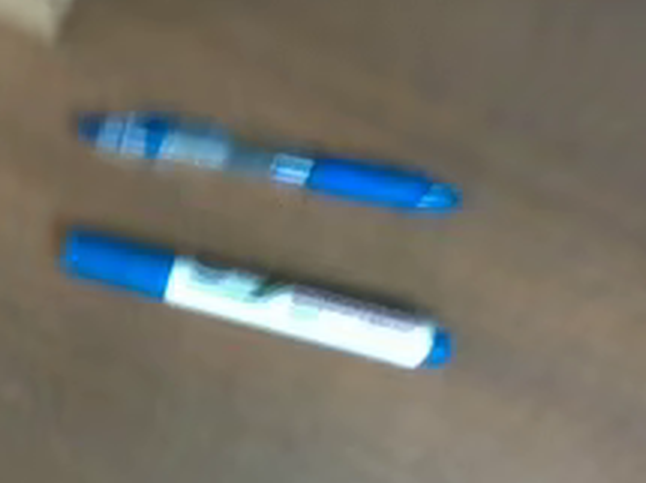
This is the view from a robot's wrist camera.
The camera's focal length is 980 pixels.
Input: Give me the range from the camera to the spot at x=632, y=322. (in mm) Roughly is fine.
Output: 394 mm.
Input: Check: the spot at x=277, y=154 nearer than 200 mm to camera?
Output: No.
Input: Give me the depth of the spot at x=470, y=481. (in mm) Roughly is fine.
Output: 371 mm.
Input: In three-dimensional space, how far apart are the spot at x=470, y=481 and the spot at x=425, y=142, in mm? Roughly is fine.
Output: 124 mm.
